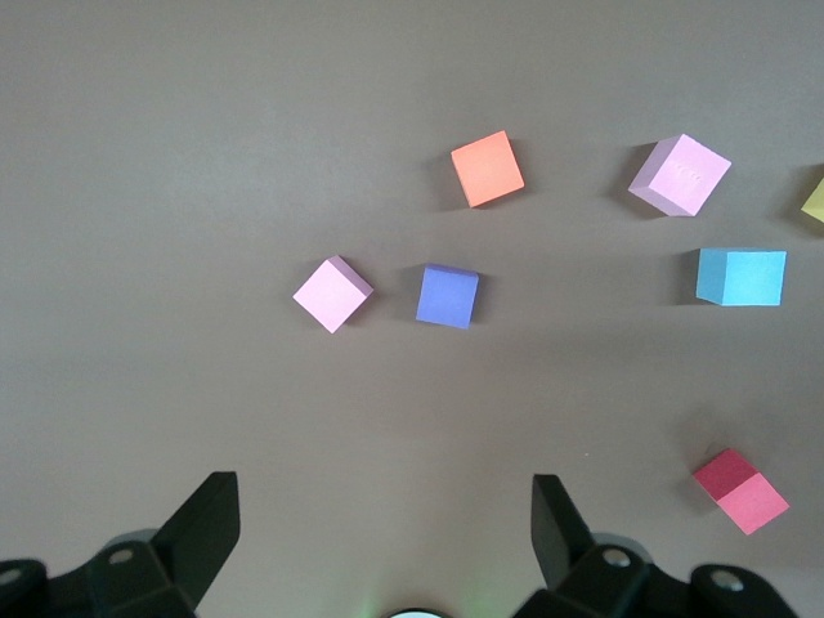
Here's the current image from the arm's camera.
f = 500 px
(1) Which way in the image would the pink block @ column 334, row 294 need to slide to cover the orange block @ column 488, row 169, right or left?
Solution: Right
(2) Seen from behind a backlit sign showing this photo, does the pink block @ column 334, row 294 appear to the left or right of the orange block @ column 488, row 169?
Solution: Right
